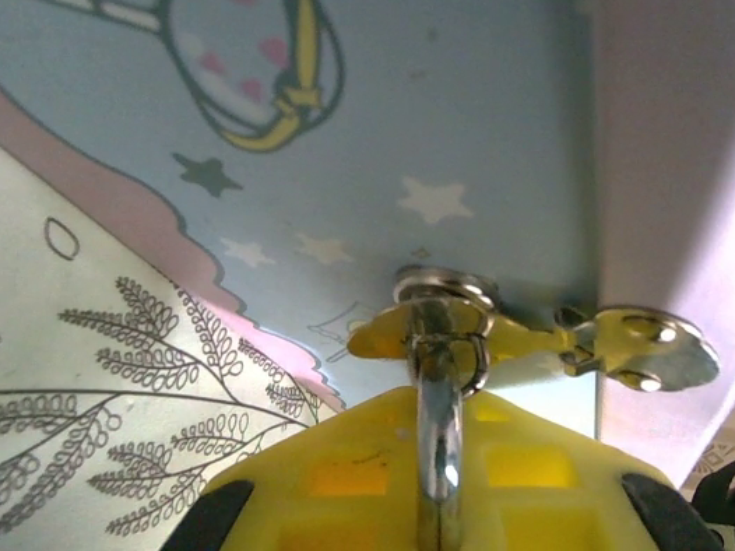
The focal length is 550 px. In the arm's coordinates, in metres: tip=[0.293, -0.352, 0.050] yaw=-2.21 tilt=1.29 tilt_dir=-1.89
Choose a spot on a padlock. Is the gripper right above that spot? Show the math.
Padlock: at (394, 333)
Where the gripper would land: (272, 391)
Gap right in the image ≈ -0.020 m (as if seen from straight overhead; perspective puts the point's pixel right of the landing spot)
Gap up in the image ≈ 0.021 m
Image right, in the arm's axes = (cos(yaw), sin(yaw)) = (cos(-2.21), sin(-2.21)) = (-0.597, -0.803)
Image up, in the arm's axes = (-sin(yaw), cos(yaw)) = (0.803, -0.597)
Move = gap right × image right + gap up × image up = -0.020 × (-0.597, -0.803) + 0.021 × (0.803, -0.597) = (0.029, 0.004) m
Goal = tip + move = (0.293, -0.352) + (0.029, 0.004) = (0.322, -0.348) m
Length of the move = √(0.029² + 0.004²) = 0.029 m
Lined up (within 0.02 m)? 0.029 ≥ 0.02, so no
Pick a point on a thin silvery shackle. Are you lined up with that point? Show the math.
Thin silvery shackle: at (436, 453)
Where the gripper would land: (272, 391)
Gap right in the image ≈ -0.029 m (as if seen from straight overhead; perspective puts the point's pixel right of the landing spot)
Gap up in the image ≈ 0.012 m (as if seen from straight overhead; perspective puts the point's pixel below the landing spot)
Image right, in the arm's axes = (cos(yaw), sin(yaw)) = (cos(-2.21), sin(-2.21)) = (-0.597, -0.803)
Image up, in the arm's axes = (-sin(yaw), cos(yaw)) = (0.803, -0.597)
Move = gap right × image right + gap up × image up = -0.029 × (-0.597, -0.803) + 0.012 × (0.803, -0.597) = (0.027, 0.016) m
Goal = tip + move = (0.293, -0.352) + (0.027, 0.016) = (0.320, -0.336) m
Length of the move = √(0.027² + 0.016²) = 0.031 m
Lined up (within 0.02 m)? 0.031 ≥ 0.02, so no
